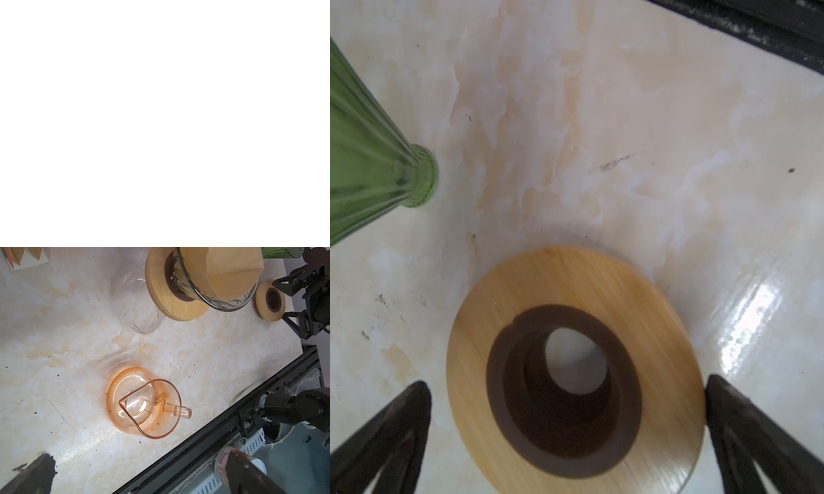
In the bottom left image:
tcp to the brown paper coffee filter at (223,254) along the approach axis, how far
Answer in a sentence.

In the pointing direction, the distance still to close between the jaws and the brown paper coffee filter at (223,254) is 16.9 centimeters.

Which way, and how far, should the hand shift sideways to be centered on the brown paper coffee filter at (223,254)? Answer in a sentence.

Taken left-right from the claw, the brown paper coffee filter at (223,254) is located 9.6 centimeters to the right.

